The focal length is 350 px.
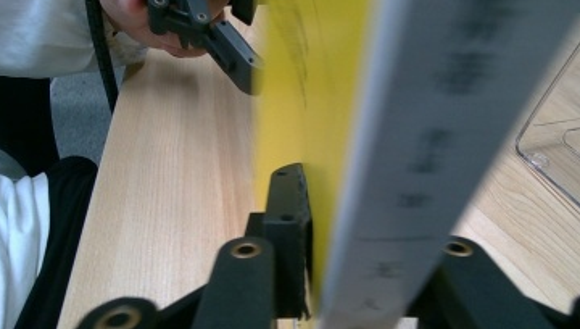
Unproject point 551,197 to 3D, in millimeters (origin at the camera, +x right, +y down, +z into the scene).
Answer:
(180, 23, 233)

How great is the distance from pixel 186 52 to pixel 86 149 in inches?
36.67

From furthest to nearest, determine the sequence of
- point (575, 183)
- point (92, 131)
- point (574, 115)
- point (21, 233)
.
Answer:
1. point (92, 131)
2. point (574, 115)
3. point (21, 233)
4. point (575, 183)

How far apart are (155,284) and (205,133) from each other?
12.7cm

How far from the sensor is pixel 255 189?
0.749ft

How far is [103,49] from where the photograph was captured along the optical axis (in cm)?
29.0

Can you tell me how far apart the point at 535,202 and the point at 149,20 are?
10.57 inches

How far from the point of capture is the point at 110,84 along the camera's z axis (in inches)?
12.35

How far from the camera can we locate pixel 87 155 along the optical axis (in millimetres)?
1021

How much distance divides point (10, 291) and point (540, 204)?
35.8 cm

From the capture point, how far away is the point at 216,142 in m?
0.270

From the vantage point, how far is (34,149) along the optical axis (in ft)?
1.350

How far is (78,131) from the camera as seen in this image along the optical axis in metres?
1.096

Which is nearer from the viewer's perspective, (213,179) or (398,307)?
(398,307)

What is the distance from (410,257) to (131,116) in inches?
11.12

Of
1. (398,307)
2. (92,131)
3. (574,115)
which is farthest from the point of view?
(92,131)

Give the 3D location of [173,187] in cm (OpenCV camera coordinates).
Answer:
(-7.8, 1.6, 23.6)

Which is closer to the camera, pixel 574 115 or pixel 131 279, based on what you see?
pixel 131 279

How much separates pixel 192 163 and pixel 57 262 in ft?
0.417

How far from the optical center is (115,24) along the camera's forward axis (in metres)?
0.278

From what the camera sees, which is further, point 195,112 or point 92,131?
point 92,131

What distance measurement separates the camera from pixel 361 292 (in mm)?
68

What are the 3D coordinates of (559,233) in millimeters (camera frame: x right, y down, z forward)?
(169, 43, 212)
